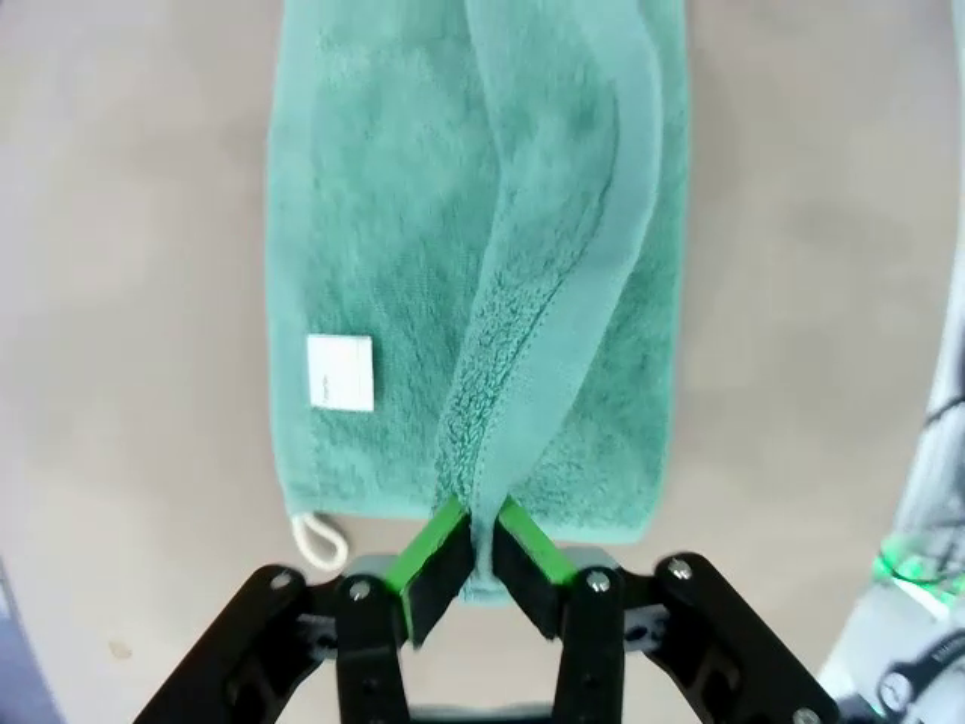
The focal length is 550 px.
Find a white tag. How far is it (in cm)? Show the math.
Location: (340, 373)
Edges: (340, 335), (340, 409)
Apparent size = 409 − 335 = 74 px
Actual size ≈ 3.4 cm
Depth = focal length × actual size ÷ apparent size = 550 × 3.4 ÷ 74 = 25.3 cm
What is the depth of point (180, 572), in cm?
26.2
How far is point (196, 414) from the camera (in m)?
0.241
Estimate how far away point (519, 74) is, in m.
0.194
